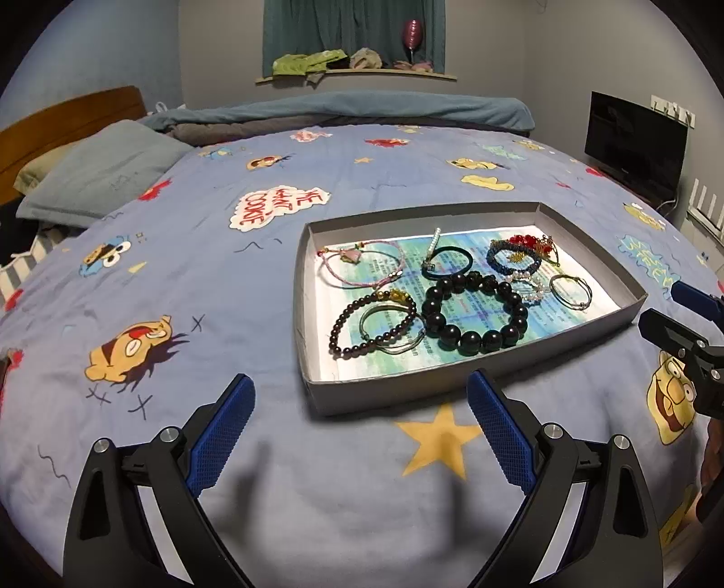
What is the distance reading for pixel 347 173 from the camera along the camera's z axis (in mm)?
486

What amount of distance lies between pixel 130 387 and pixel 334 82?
7.658 feet

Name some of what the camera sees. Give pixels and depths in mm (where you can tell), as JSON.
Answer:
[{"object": "folded blanket", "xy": [362, 109], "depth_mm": 956}, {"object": "shallow grey cardboard tray", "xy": [312, 317]}, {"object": "television", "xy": [634, 140]}, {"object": "small dark bead bracelet", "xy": [371, 326]}, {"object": "pink cord bracelet", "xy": [362, 267]}, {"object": "blue cartoon-print sheet", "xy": [181, 272], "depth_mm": 271}]

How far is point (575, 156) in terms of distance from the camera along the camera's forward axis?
4.218 feet

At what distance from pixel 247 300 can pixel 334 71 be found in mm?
2233

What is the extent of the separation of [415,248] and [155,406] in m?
0.271

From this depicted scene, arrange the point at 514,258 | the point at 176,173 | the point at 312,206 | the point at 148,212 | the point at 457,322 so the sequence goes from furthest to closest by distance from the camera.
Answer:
the point at 176,173
the point at 148,212
the point at 312,206
the point at 514,258
the point at 457,322

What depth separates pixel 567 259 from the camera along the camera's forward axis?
24.9 centimetres

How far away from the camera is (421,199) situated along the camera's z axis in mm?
375

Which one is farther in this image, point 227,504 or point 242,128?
point 242,128

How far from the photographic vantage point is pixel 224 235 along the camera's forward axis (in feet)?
1.062

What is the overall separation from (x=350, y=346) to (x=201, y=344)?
4.70 inches

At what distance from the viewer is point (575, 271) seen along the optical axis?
0.758 feet

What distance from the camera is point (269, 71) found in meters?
1.522

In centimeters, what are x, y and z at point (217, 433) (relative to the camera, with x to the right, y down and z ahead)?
(-4.8, 4.5, 7.6)

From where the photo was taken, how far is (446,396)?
154mm

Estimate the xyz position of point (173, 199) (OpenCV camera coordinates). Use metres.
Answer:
(-0.387, -0.205, 0.449)

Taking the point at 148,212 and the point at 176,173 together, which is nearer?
the point at 148,212
